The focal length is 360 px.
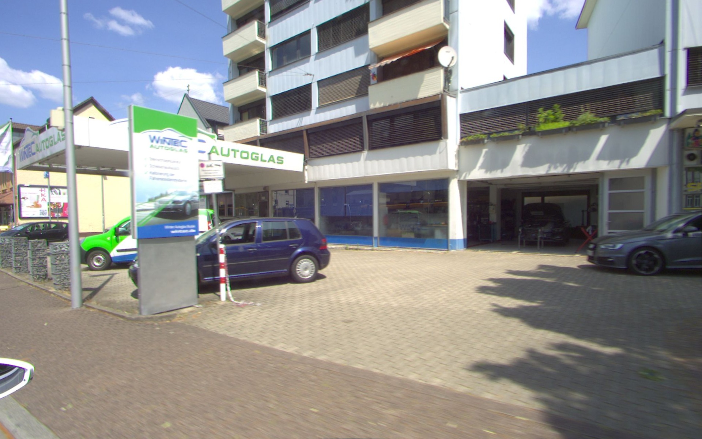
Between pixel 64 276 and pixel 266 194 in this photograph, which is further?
pixel 266 194

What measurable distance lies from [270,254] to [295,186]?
12388mm

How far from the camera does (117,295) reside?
695 cm

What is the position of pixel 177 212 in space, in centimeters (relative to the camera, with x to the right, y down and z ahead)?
(-277, -22, 573)

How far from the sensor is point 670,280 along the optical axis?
742 cm

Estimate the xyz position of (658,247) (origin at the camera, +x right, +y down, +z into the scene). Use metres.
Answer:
(6.70, 0.46, 7.83)

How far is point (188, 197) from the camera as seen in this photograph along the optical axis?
19.4 feet

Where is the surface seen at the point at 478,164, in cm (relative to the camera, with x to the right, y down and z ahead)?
(475, -222, 1339)

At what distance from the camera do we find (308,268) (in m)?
7.84

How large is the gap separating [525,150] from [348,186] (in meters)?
7.90

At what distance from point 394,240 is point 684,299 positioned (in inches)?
415

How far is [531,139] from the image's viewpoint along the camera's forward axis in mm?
12282

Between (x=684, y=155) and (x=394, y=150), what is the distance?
29.4 ft

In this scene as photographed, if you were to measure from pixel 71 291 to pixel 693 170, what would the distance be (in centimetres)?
1577

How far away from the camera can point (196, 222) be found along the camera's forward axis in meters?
6.05

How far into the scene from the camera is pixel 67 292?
7019 mm

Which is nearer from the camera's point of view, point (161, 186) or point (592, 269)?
point (161, 186)

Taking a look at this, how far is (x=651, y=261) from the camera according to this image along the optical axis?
310 inches

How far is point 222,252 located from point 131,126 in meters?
2.37

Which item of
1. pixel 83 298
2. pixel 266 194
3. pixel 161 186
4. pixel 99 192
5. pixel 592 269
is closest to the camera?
pixel 161 186

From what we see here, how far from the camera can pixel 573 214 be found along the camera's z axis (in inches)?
792

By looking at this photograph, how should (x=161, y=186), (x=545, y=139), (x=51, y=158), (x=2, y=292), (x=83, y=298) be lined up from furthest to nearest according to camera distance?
(x=51, y=158) > (x=545, y=139) > (x=2, y=292) > (x=83, y=298) > (x=161, y=186)
